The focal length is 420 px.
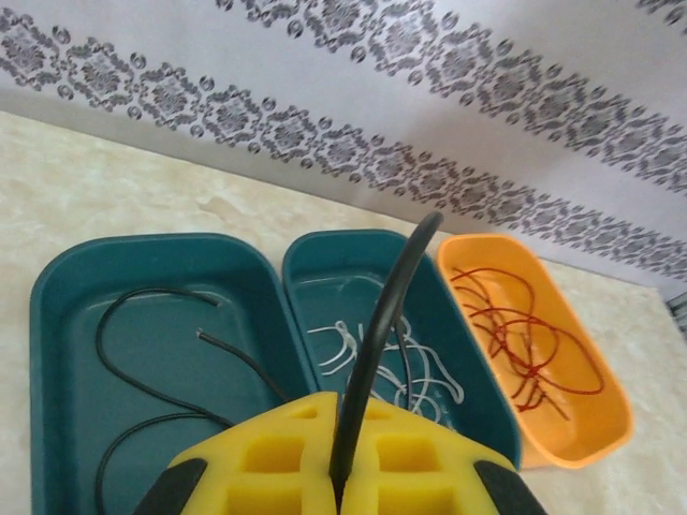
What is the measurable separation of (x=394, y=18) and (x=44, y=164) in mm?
340

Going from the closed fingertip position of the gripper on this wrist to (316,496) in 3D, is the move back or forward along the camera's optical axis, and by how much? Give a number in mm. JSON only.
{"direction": "back", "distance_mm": 38}

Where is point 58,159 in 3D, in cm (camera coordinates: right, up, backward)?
(-26.3, 9.6, -39.5)

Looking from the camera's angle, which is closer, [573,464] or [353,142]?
[573,464]

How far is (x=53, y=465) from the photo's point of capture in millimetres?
232

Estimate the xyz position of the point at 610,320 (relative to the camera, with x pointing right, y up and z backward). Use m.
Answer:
(0.401, -0.087, -0.612)

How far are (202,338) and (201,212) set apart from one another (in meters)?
0.14

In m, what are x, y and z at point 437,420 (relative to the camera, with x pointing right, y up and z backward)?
(0.095, -0.149, -0.395)

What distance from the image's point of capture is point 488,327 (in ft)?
1.61

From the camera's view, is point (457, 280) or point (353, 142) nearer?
point (353, 142)

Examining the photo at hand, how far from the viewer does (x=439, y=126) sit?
440 mm

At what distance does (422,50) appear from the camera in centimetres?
37.5

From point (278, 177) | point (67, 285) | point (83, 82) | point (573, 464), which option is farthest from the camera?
point (278, 177)

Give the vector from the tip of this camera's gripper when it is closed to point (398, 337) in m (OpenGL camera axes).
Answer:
(0.062, -0.043, -0.334)

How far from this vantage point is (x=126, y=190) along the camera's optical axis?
40.6 centimetres

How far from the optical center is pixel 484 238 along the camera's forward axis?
48.9cm

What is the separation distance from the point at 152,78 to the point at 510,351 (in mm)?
454

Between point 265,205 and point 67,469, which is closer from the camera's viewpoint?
point 67,469

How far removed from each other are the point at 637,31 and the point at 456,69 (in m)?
0.16

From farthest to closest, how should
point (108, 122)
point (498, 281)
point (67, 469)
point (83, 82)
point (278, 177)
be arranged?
1. point (498, 281)
2. point (278, 177)
3. point (108, 122)
4. point (83, 82)
5. point (67, 469)

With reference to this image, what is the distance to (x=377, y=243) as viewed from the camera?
424 millimetres

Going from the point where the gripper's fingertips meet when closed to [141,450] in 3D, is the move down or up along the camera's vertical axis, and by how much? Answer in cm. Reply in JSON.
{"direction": "down", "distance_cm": 9.6}

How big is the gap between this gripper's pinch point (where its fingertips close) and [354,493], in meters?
0.04

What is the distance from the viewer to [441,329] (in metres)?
0.41

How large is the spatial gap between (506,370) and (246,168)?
36.5 centimetres

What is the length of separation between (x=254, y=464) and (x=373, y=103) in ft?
1.30

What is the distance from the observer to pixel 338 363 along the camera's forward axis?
1.271ft
